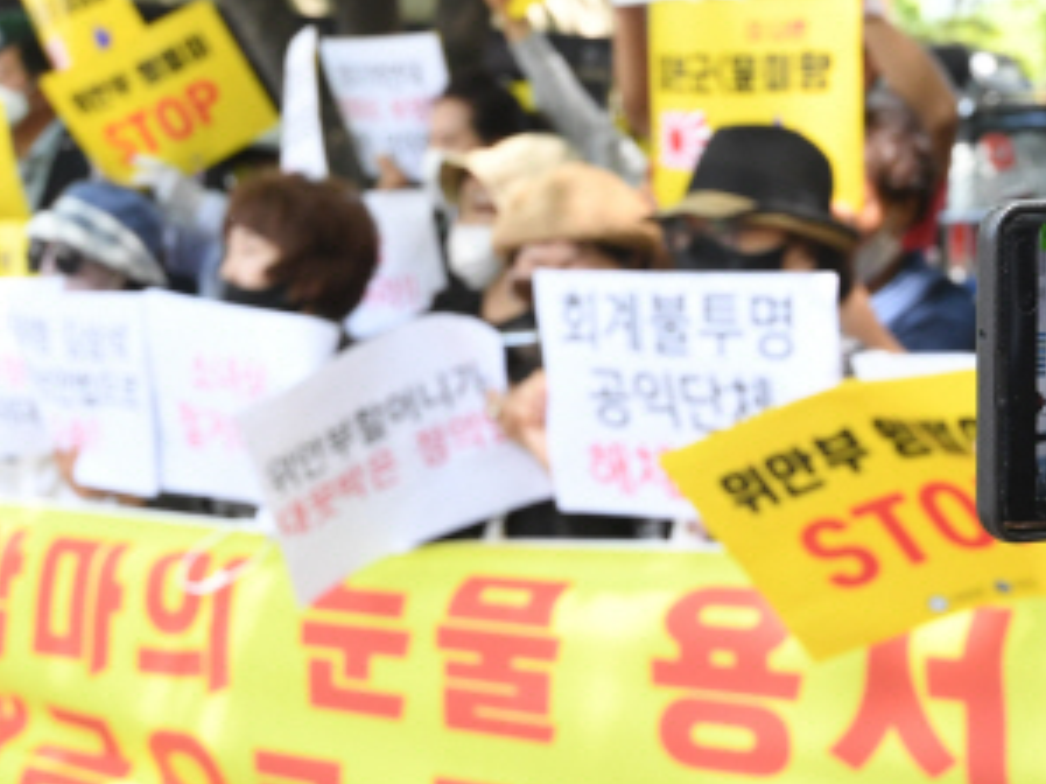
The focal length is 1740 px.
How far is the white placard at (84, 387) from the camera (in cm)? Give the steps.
Endpoints: (59, 280), (81, 483)
Physical size ≈ 37.7 cm
Apparent size = √((81 - 59)² + (483 - 280)²) = 204 px
Distance = focal length · physical size / apparent size = 1740 · 37.7 / 204 = 321.6 cm
